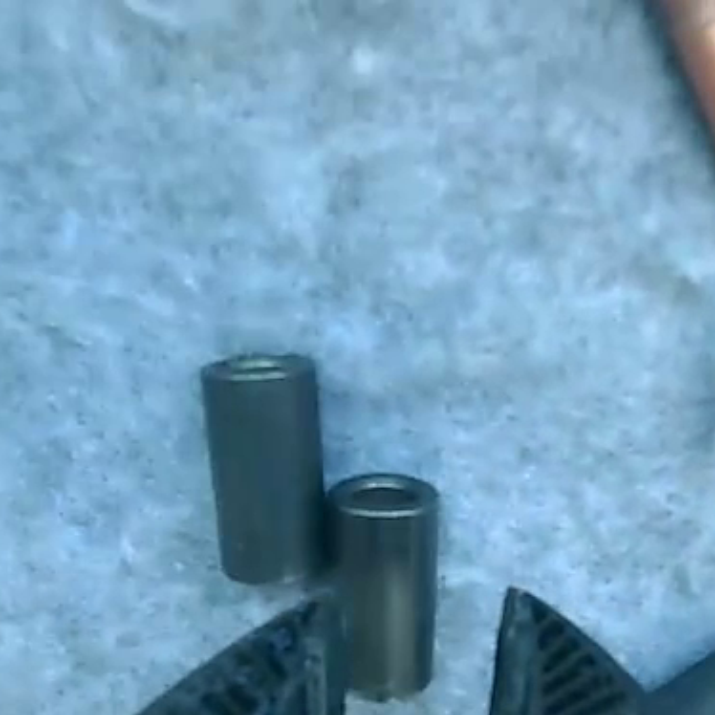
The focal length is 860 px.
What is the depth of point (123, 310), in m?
0.141
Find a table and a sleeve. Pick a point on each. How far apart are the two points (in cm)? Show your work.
Table: pixel (0, 287), depth: about 14.3 cm
Sleeve: pixel (385, 576), depth: about 13.6 cm
Gap in the image plane: about 7.9 cm
Depth gap = 14.3 - 13.6 = 0.7 cm
Straight-line distance = sqrt(gap in the image plane^2 + depth gap^2) = sqrt(7.9^2 + 0.7^2) = 7.9 cm
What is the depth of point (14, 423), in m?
0.151
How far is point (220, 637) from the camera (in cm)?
15.8
